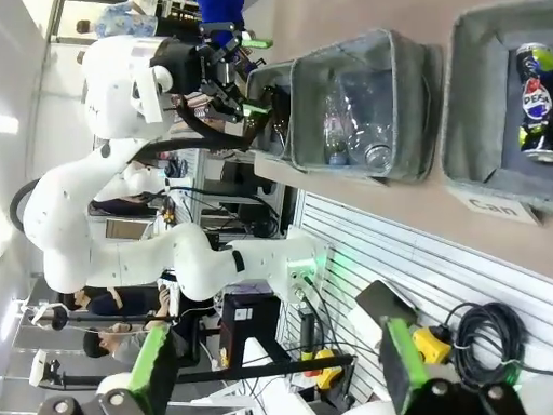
Comparing the spot at pixel column 253, row 309 and the spot at pixel column 304, row 209, the more distant object is the spot at pixel column 253, row 309.
The segment joining the spot at pixel column 304, row 209 and the spot at pixel column 53, row 131 has a length of 17.9 feet.
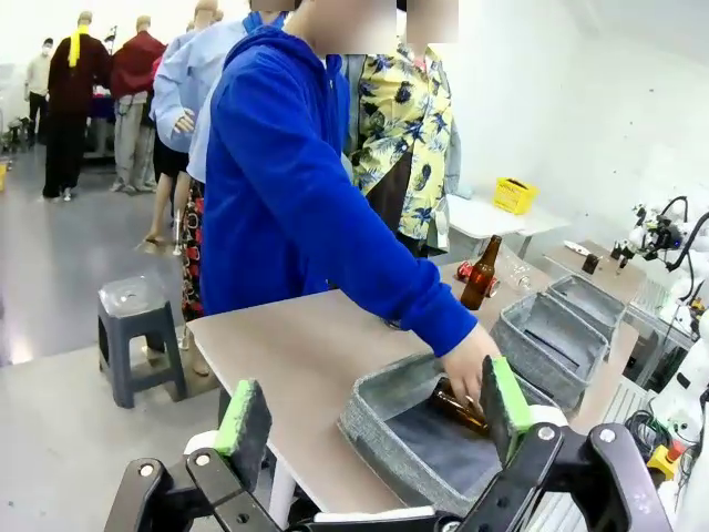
Comparing the spot at pixel column 653, row 52 and the spot at pixel column 419, row 341, the more distant object is the spot at pixel column 653, row 52.
The segment joining the spot at pixel column 384, row 108 and the spot at pixel column 507, row 121 has a length of 7.5 feet.
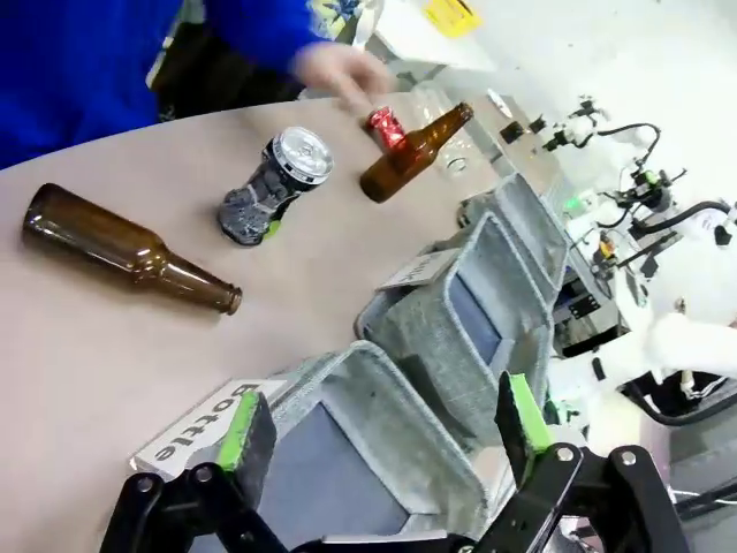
Comparing the spot at pixel column 575, row 67 and the spot at pixel column 281, row 25, the more distant object is the spot at pixel column 575, row 67.
The segment joining the spot at pixel column 473, row 308 and the spot at pixel column 281, row 25 has a length of 1.6 feet.
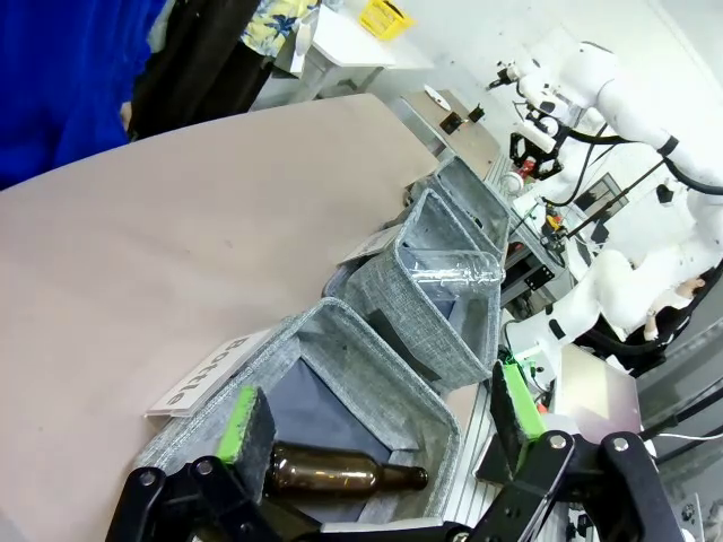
Comparing the spot at pixel column 242, row 134 and the spot at pixel column 69, row 446, the more distant object is the spot at pixel column 242, row 134.
The segment joining the spot at pixel column 451, row 99 and the spot at pixel column 69, row 446 has a length of 9.3 feet.
